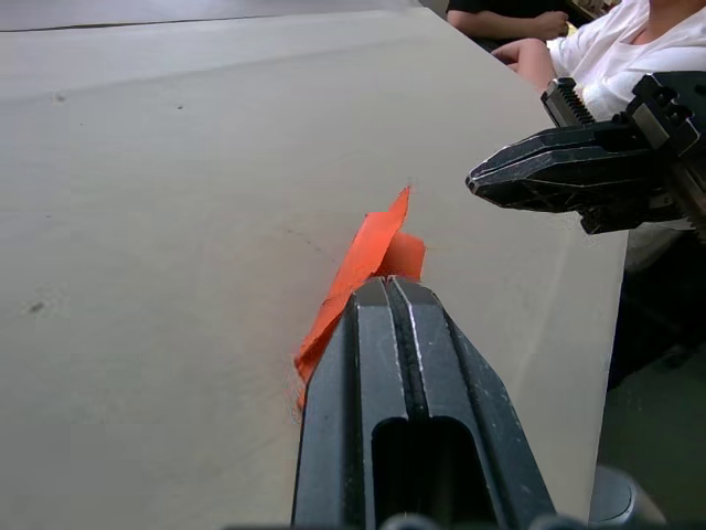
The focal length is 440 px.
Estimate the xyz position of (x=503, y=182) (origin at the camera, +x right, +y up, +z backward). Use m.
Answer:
(0.057, 0.030, -0.165)

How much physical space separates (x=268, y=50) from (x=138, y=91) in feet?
0.42

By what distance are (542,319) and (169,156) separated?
0.777ft

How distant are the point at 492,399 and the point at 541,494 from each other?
14 mm

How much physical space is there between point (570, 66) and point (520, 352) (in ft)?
2.96

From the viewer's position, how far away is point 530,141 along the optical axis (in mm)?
173

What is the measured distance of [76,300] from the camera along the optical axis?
167 millimetres

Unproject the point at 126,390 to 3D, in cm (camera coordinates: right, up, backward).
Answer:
(-8.0, -4.5, -15.4)

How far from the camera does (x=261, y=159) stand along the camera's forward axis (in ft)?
0.87

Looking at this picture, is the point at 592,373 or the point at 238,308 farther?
the point at 592,373

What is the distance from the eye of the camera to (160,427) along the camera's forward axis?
0.15 meters

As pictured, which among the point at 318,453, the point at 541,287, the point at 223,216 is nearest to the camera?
the point at 318,453

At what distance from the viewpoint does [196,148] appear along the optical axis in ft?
0.81

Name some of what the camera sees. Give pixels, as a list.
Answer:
- airplane (374, 241)

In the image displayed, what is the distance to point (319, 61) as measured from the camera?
0.37 metres

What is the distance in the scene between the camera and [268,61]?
1.106ft

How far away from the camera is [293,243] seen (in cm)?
23.6

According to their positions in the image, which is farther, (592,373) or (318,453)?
(592,373)
